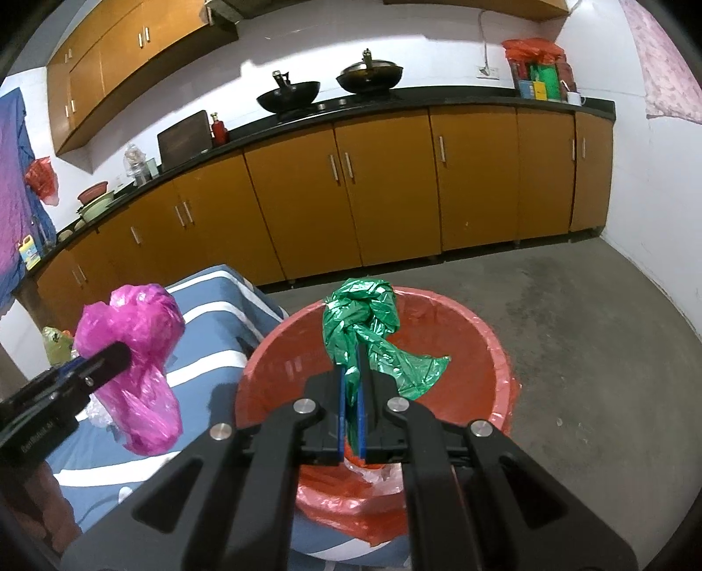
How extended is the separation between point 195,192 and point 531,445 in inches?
60.87

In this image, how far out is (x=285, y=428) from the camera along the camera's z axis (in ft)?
0.22

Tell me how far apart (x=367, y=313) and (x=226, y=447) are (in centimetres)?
9.9

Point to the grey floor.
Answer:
(592, 325)

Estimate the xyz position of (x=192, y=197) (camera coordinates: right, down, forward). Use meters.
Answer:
(-0.722, -0.406, 1.038)

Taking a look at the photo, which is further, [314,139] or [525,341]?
[314,139]

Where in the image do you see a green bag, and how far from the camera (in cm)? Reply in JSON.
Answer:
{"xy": [364, 325], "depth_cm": 13.9}

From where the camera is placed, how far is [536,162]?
36.29 inches

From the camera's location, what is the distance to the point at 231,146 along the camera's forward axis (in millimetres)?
916

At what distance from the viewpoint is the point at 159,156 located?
135.9 centimetres

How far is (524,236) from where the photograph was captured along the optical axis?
45.34 inches

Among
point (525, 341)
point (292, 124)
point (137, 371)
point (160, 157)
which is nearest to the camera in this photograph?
point (137, 371)

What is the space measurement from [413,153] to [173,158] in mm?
1490

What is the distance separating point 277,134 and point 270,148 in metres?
0.07

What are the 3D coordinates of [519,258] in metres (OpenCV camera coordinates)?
(0.845, -0.141, 1.148)

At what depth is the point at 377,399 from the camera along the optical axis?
0.08 metres

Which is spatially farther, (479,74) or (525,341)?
(479,74)

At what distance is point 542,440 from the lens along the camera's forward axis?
495 mm

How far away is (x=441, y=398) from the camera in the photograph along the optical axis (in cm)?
36.2
